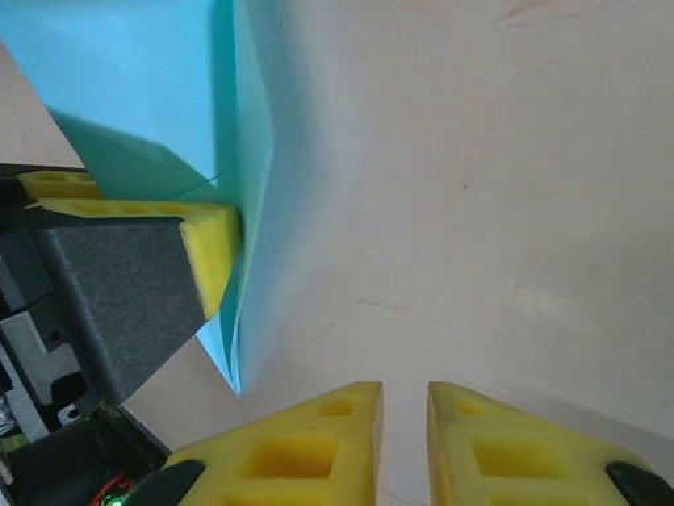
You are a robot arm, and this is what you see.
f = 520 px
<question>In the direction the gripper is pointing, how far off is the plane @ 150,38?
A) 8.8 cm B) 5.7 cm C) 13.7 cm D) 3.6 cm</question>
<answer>A) 8.8 cm</answer>
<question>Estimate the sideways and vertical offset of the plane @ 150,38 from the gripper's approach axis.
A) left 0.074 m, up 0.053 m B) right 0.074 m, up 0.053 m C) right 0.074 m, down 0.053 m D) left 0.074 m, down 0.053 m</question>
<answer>A) left 0.074 m, up 0.053 m</answer>
